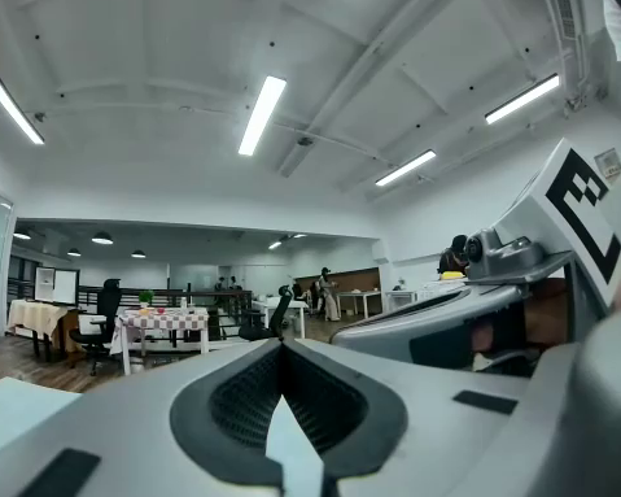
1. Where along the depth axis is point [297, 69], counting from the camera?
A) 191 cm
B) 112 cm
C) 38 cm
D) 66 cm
A) 191 cm
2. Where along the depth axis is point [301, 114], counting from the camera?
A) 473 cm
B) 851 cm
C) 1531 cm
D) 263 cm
D) 263 cm
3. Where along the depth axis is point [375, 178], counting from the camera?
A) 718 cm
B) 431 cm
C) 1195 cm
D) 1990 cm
B) 431 cm
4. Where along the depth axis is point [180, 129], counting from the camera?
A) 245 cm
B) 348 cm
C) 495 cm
A) 245 cm
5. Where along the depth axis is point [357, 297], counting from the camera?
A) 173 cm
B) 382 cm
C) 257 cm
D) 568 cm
D) 568 cm
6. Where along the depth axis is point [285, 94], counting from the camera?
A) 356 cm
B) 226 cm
B) 226 cm
